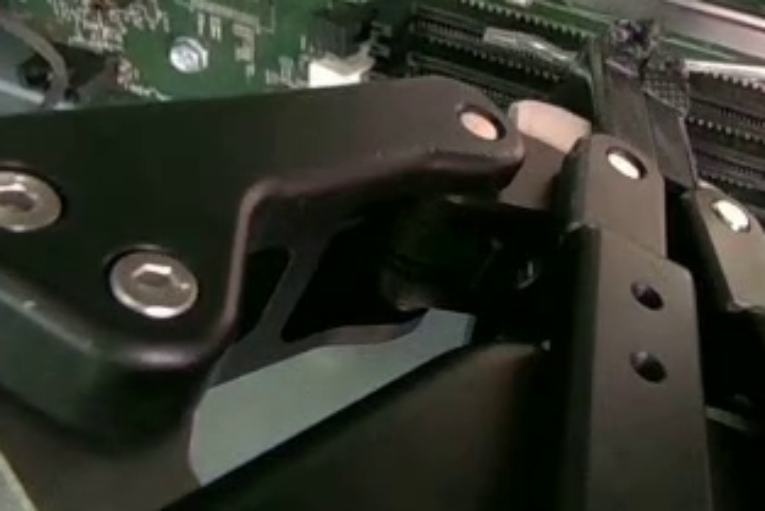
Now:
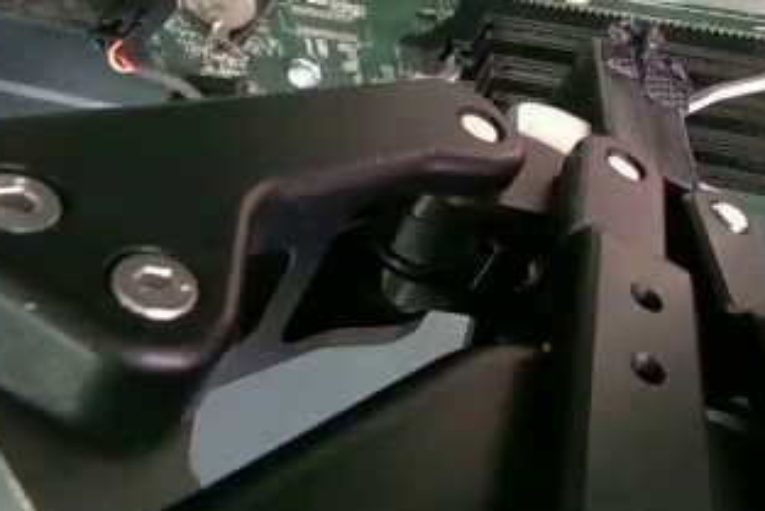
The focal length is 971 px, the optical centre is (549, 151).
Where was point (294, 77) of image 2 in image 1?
[176, 58]
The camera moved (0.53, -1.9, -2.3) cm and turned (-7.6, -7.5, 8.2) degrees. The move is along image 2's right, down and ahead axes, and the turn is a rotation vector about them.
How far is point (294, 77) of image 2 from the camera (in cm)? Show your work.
In image 1: (176, 58)
Lens distortion: small
Without the rotation = (176, 58) rotated by (7.6, 7.5, -8.2) degrees = (292, -23)
Disparity in y = -23 − 77 = -100 px
Pixels from centre = -23 − 151 = -174 px
Depth = (focal length × move down − pixels from centre × move ahead) / disparity = (971 × (-1.9) − (-174) × (-2.3)) / (-100) = (-1844.9 − 400.2) / (-100) = -2245.1 / (-100) = 22.5 cm
